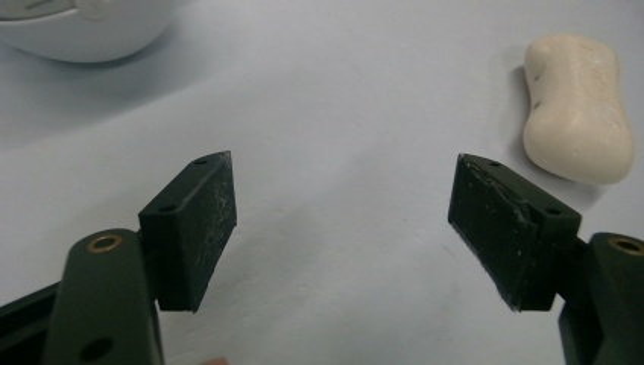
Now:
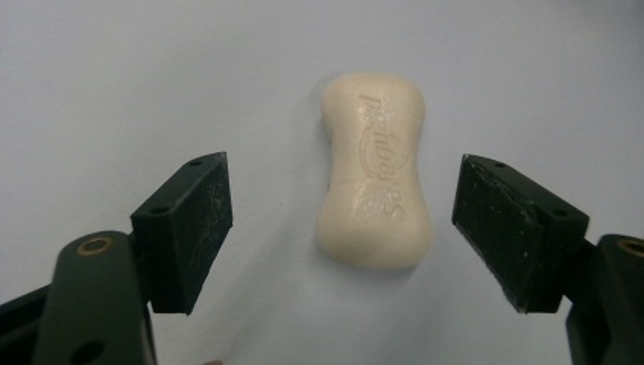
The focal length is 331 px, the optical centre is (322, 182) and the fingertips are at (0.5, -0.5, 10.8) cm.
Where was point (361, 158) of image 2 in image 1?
[581, 83]
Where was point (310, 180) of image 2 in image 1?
[504, 109]
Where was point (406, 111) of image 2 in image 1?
[612, 61]
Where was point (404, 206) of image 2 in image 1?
[620, 123]
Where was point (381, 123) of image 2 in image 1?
[596, 64]
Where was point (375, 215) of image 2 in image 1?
[598, 123]
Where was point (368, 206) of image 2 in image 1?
[591, 115]
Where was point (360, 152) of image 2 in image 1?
[580, 79]
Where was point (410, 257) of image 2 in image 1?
[620, 168]
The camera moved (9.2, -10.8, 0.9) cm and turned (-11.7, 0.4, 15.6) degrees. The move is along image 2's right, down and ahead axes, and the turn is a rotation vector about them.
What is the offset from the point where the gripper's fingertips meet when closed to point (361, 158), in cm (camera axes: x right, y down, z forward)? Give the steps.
In image 1: (581, 83)
Lens distortion: small
Corrected for the turn = (581, 83) rotated by (11.7, -0.4, -15.6) degrees = (556, -71)
Disparity in y = -71 - 158 = -229 px
Pixels from centre = -71 - 182 = -253 px
Depth = (focal length * move down - pixels from centre * move ahead) / disparity = (331 * (-10.8) - (-253) * 0.9) / (-229) = (-3574.8 - (-227.7)) / (-229) = -3347.1 / (-229) = 14.6 cm
Right of the camera = (x - centre x) * depth / focal length = (361 - 322) * 14.6 / 331 = 1.7 cm
Down from the camera = (y - centre y) * depth / focal length = (158 - 182) * 14.6 / 331 = -1.1 cm
From the fingertips = (right, down, depth) - fingertips = (1.7, -1.1, 14.6) - (0.5, -0.5, 10.8) = (1.2, -0.6, 3.8) cm
Would the fingertips close on that exact spot? no
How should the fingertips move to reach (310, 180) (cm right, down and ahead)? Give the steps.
In image 1: (504, 109)
Lens distortion: small
Corrected for the turn = (504, 109) rotated by (11.7, -0.4, -15.6) degrees = (478, -17)
Disparity in y = -17 - 180 = -197 px
Pixels from centre = -17 - 182 = -199 px
Depth = (focal length * move down - pixels from centre * move ahead) / disparity = (331 * (-10.8) - (-199) * 0.9) / (-197) = (-3574.8 - (-179.1)) / (-197) = -3395.7 / (-197) = 17.2 cm
Right of the camera = (x - centre x) * depth / focal length = (310 - 322) * 17.2 / 331 = -0.6 cm
Down from the camera = (y - centre y) * depth / focal length = (180 - 182) * 17.2 / 331 = -0.1 cm
From the fingertips = (right, down, depth) - fingertips = (-0.6, -0.1, 17.2) - (0.5, -0.5, 10.8) = (-1.1, 0.4, 6.4) cm
Would the fingertips close on that exact spot? no
